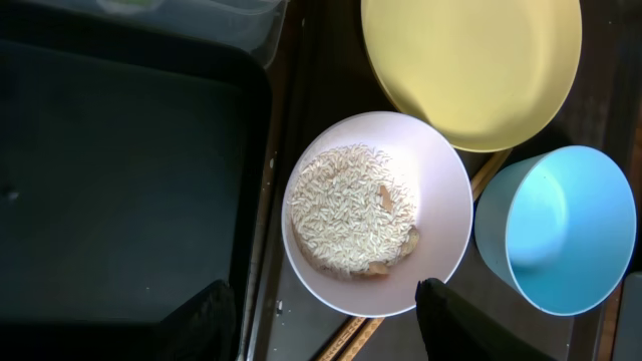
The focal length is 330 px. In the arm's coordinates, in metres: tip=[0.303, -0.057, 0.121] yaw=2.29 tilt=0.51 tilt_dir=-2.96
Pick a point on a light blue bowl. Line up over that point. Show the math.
Light blue bowl: pixel (556, 219)
Where the gripper would land: (269, 228)
Gap right in the picture ≈ 0.244 m
Gap up in the picture ≈ 0.000 m
Picture right, in the arm's axes = (cos(yaw), sin(yaw)) = (cos(2.29), sin(2.29)) = (-0.659, 0.752)
Picture up, in the arm's axes = (-sin(yaw), cos(yaw)) = (-0.752, -0.659)
Move = gap right × picture right + gap up × picture up = 0.244 × (-0.659, 0.752) + 0.000 × (-0.752, -0.659) = (-0.161, 0.183) m
Target = tip + move = (0.303, -0.057) + (-0.161, 0.183) = (0.142, 0.126) m
Distance to move = √((-0.161)² + 0.183²) = 0.244 m
Lined up to begin with (within 0.02 m)? 0.244 ≥ 0.02, so no
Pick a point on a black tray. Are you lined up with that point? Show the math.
Black tray: pixel (134, 104)
Where the gripper would land: (269, 228)
Gap right in the picture ≈ -0.082 m
Gap up in the picture ≈ 0.077 m
Picture right, in the arm's axes = (cos(yaw), sin(yaw)) = (cos(2.29), sin(2.29)) = (-0.659, 0.752)
Picture up, in the arm's axes = (-sin(yaw), cos(yaw)) = (-0.752, -0.659)
Move = gap right × picture right + gap up × picture up = -0.082 × (-0.659, 0.752) + 0.077 × (-0.752, -0.659) = (-0.004, -0.112) m
Target = tip + move = (0.303, -0.057) + (-0.004, -0.112) = (0.299, -0.169) m
Distance to move = √((-0.004)² + (-0.112)²) = 0.112 m
Lined up (within 0.02 m)? 0.112 ≥ 0.02, so no
